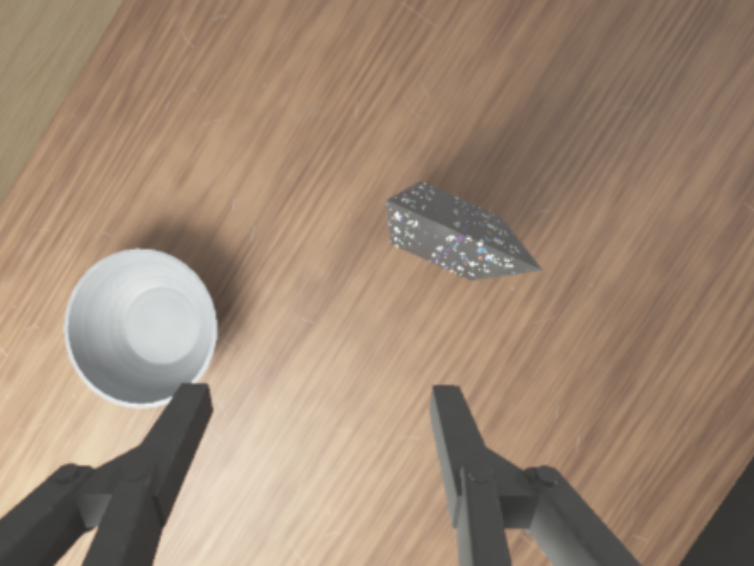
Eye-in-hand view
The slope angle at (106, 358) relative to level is 50 degrees.
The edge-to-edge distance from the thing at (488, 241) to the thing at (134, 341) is 150 millimeters.
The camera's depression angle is 87 degrees.
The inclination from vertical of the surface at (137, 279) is 47 degrees.
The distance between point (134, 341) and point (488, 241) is 330 millimeters.
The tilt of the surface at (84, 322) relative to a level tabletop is 60 degrees.
